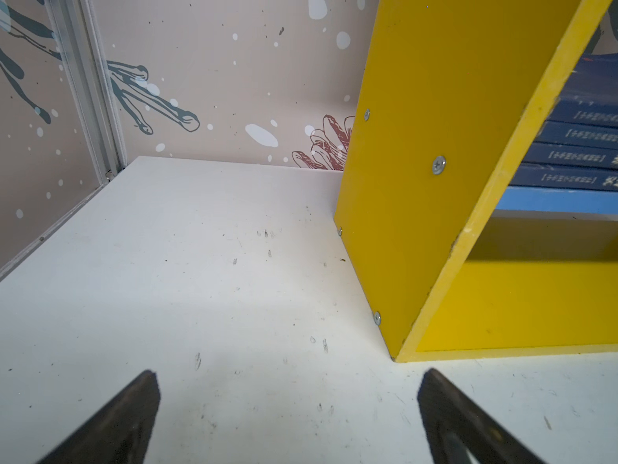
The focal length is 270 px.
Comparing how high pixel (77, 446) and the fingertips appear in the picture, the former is lower.
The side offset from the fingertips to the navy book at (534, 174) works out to 12.2 cm to the right.
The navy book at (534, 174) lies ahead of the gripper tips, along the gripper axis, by 6.4 cm.
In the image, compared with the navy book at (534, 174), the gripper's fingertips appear lower.
